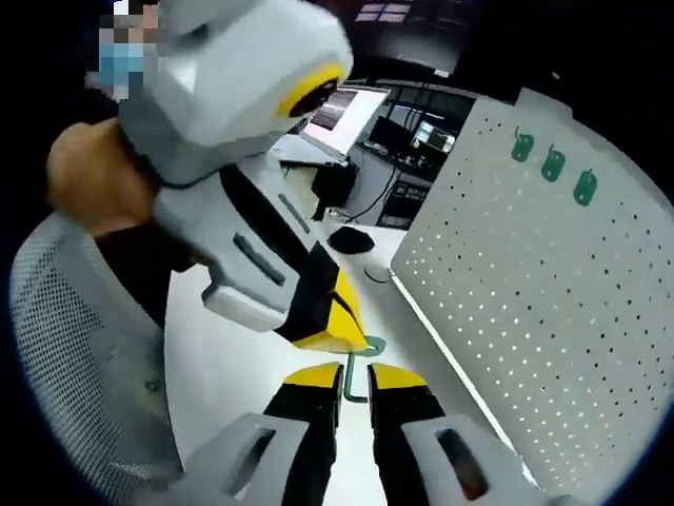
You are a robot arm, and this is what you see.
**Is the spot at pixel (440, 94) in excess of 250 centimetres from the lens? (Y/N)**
Y

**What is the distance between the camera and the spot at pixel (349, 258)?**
43.2 centimetres

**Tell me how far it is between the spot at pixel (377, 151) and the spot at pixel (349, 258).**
248.9 centimetres

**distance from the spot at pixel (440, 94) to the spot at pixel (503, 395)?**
473.4 centimetres

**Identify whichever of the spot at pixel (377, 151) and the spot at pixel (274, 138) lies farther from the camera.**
The spot at pixel (377, 151)

